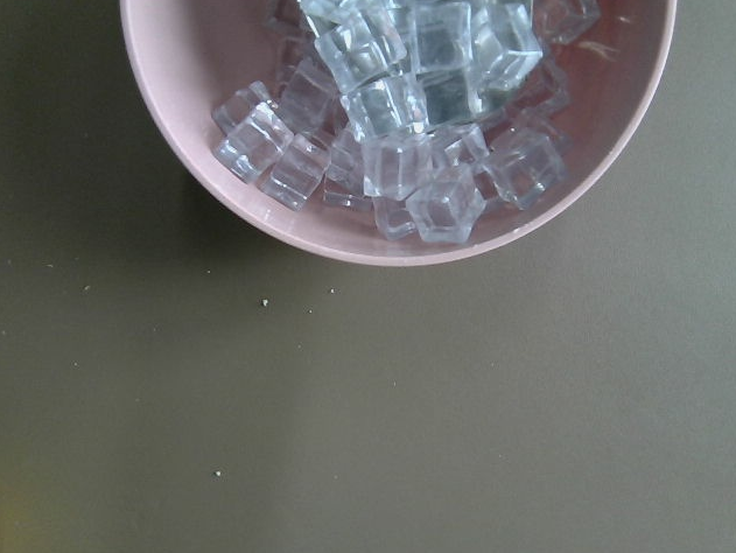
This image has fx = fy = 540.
camera range to the pink ice bowl at (392, 135):
214 millimeters
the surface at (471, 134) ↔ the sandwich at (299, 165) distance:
no sandwich in this image
